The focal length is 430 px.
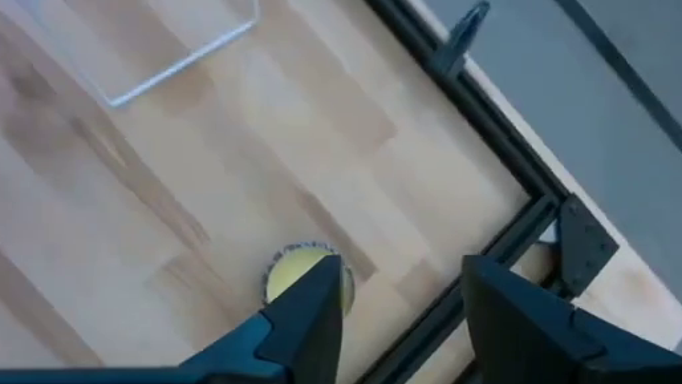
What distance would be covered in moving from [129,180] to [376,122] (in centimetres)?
18.5

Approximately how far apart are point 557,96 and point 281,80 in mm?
1298

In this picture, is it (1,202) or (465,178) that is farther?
(465,178)

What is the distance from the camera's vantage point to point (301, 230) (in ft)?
1.058

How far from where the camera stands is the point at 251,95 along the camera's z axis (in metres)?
0.334

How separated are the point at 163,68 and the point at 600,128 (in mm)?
1454

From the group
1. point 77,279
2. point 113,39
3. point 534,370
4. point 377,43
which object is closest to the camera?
point 534,370

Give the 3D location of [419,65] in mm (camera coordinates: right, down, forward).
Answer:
(67, -106, 364)

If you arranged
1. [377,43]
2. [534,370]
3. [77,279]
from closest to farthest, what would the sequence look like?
[534,370]
[77,279]
[377,43]

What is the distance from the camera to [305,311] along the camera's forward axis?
0.245 ft

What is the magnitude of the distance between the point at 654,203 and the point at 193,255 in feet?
5.157

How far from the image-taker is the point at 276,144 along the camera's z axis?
0.330 meters

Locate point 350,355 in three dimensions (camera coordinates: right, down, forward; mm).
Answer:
(8, 119, 312)

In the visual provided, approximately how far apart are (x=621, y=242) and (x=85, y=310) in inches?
16.23

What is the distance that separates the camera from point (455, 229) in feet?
1.125

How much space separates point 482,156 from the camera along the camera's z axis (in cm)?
35.9

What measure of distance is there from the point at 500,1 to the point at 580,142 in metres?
0.527

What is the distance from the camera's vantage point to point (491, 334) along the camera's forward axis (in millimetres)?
85

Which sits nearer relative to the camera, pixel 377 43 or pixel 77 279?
pixel 77 279

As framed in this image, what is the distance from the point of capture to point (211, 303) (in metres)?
0.304

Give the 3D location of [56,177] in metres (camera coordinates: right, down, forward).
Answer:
(-0.189, -0.009, 0.301)

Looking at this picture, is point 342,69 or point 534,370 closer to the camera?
point 534,370

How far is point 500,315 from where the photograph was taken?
0.080 meters
